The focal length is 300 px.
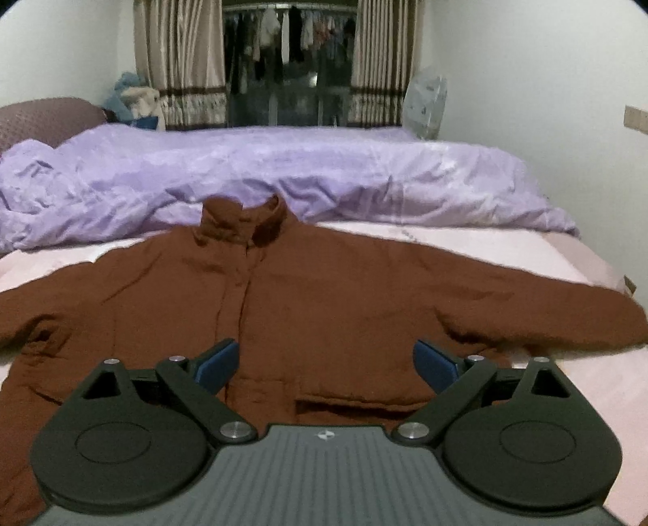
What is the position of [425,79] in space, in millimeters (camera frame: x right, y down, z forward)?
(852, -1627, 2078)

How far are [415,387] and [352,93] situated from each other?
2.561 metres

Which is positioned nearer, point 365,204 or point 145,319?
point 145,319

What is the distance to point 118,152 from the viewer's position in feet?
3.638

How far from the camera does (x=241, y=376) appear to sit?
0.250 meters

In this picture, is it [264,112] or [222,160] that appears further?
[264,112]

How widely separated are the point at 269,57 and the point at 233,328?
10.619 ft

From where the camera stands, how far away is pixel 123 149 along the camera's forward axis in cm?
114.4

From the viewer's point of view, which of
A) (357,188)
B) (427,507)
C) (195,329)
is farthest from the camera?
(357,188)

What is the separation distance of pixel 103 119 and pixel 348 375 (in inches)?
96.09

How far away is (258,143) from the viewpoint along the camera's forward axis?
0.795 meters

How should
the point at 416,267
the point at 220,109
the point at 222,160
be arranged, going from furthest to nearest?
the point at 220,109
the point at 222,160
the point at 416,267

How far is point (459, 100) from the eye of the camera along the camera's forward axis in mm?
1853

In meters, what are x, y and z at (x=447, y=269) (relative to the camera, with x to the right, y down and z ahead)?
(0.173, -0.001, 0.400)

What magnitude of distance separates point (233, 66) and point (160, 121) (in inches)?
48.88

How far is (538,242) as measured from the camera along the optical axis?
0.553 meters

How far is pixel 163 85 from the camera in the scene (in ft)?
5.944

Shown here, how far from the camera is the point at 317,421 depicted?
0.711 feet

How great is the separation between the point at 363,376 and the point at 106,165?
0.919 meters

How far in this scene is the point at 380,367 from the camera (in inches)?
10.25

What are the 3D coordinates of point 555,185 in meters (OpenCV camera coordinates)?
(1.149, -0.426, 1.128)

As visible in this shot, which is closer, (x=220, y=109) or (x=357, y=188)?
(x=357, y=188)

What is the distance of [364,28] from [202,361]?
2.783 metres
